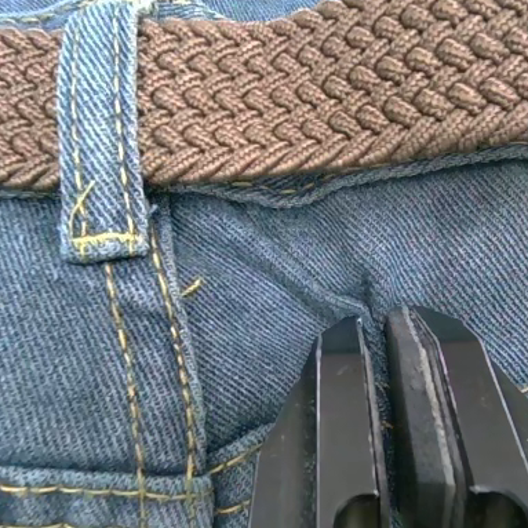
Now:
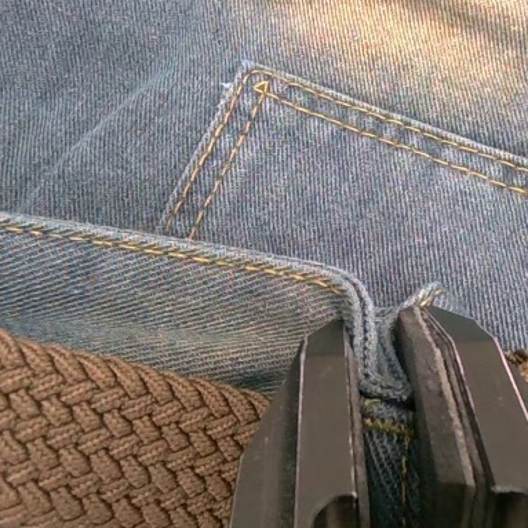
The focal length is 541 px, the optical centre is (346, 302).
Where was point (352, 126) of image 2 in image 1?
out of view
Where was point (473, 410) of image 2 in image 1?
on the gripper
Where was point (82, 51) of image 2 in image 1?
out of view
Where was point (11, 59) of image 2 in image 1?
out of view
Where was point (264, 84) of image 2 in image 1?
out of view
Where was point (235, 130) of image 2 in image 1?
out of view
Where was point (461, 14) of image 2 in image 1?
out of view
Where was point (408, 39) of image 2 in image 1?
out of view
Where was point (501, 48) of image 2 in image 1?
out of view
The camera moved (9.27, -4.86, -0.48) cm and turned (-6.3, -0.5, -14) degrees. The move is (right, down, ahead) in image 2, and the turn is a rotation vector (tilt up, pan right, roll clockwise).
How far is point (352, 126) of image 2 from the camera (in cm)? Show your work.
Same point in image 1: out of view, so can't triangulate
Depth by eye: about 12.0 cm
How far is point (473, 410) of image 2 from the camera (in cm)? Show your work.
Same point in image 1: it moves with the camera, so can't triangulate
Depth by eye: about 6.6 cm
